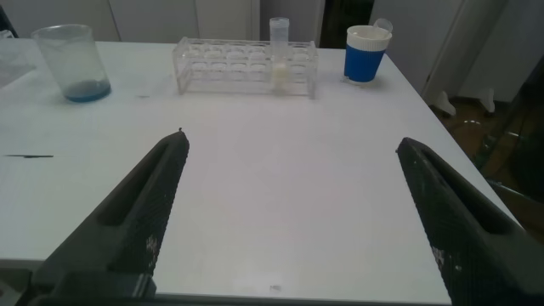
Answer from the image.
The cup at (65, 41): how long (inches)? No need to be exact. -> Approximately 5 inches
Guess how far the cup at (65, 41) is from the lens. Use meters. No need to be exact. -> Approximately 0.39 meters
